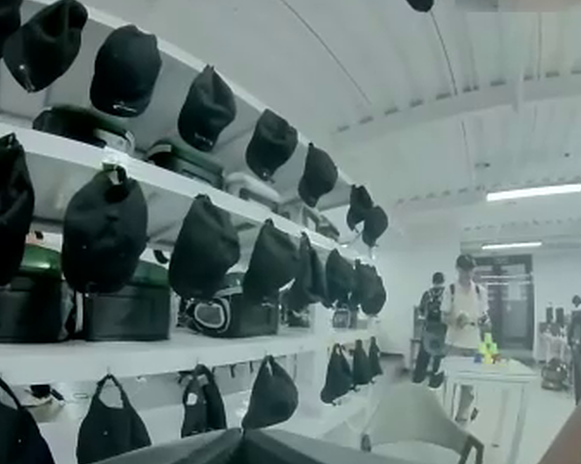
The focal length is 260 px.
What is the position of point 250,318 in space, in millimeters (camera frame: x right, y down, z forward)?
(-136, 303, 878)

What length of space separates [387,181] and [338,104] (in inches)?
62.29

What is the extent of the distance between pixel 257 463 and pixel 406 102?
2.694m

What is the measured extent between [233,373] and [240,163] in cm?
249.8

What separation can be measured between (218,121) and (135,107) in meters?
0.210

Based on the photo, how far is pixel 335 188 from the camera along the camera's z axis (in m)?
1.548

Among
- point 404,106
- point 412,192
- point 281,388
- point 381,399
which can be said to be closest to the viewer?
point 281,388

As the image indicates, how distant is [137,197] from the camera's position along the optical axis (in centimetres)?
42.3

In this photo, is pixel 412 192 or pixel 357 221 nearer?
pixel 357 221

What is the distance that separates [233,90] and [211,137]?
275 millimetres

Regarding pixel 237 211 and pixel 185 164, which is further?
pixel 185 164

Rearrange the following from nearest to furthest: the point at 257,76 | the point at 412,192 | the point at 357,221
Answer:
1. the point at 357,221
2. the point at 257,76
3. the point at 412,192

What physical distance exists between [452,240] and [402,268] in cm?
99.0

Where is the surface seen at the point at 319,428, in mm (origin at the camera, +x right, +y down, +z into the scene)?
(167, 841, 937)

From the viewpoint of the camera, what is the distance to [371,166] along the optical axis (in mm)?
3234

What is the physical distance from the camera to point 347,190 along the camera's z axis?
1.558 meters

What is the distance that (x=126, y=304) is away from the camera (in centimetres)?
59.1

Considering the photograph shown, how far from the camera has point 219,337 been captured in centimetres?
83.5

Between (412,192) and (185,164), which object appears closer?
(185,164)

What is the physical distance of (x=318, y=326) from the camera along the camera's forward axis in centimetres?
177.2

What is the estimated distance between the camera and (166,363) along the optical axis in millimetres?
464

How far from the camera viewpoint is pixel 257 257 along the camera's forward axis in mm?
722

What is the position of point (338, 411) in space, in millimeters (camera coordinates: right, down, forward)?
(291, 902, 1147)
